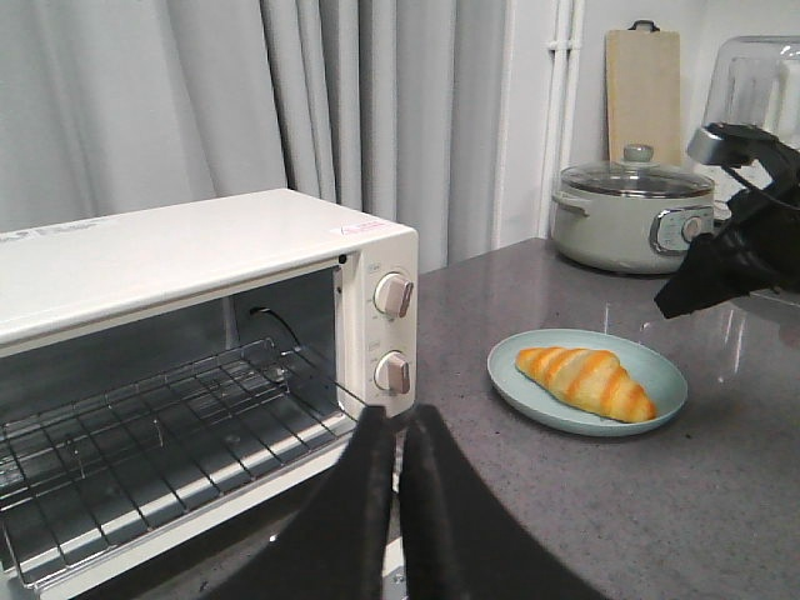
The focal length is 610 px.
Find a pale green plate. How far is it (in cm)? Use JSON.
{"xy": [648, 368], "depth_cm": 68.6}
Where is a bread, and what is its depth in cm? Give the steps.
Location: (590, 380)
Edges: (517, 354), (649, 398)
Size in pixels = sqrt((649 - 517)^2 + (398 - 354)^2) = 139 px
Real size: about 14.5 cm
Distance from the camera = focal length * real size / size in pixels = 610 * 14.5 / 139 = 63.6 cm
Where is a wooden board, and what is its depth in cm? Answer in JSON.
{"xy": [643, 56], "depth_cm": 122.5}
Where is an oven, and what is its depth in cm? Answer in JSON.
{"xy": [198, 350], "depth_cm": 60.9}
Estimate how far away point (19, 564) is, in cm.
37.4
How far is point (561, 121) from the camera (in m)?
1.145
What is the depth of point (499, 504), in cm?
8.1
